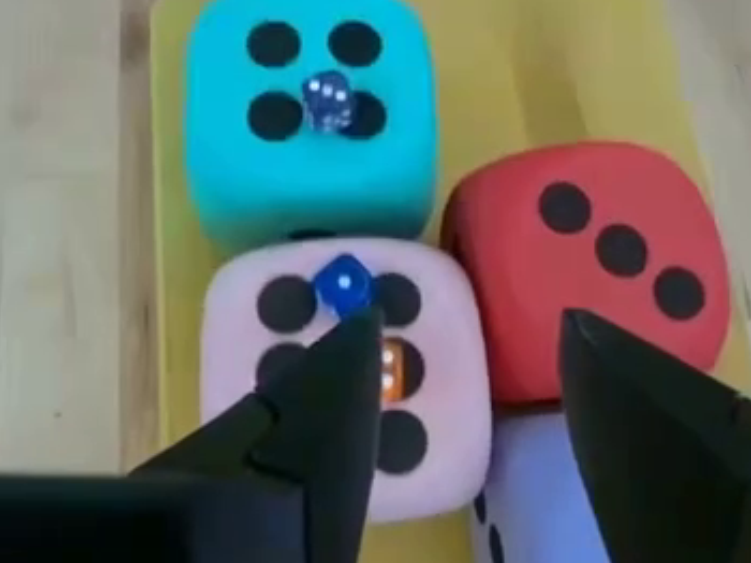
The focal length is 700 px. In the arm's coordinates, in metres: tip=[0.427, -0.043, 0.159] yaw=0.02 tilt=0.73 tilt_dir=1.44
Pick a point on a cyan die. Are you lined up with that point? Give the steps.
Cyan die: pixel (310, 110)
Where the gripper would land if lowered vertically: (407, 399)
Error right in the image ≈ -0.030 m
Error up in the image ≈ 0.081 m
Image right, in the arm's axes = (cos(yaw), sin(yaw)) = (cos(0.02), sin(0.02)) = (1.000, 0.020)
Image up, in the arm's axes = (-sin(yaw), cos(yaw)) = (-0.020, 1.000)
Move = error right · image right + error up · image up = -0.030 · (1.000, 0.020) + 0.081 · (-0.020, 1.000) = (-0.032, 0.080) m
Goal = tip + move = (0.427, -0.043) + (-0.032, 0.080) = (0.395, 0.037) m
Length of the move = √((-0.032)² + 0.080²) = 0.086 m
Lined up (within 0.02 m)? 0.086 ≥ 0.02, so no
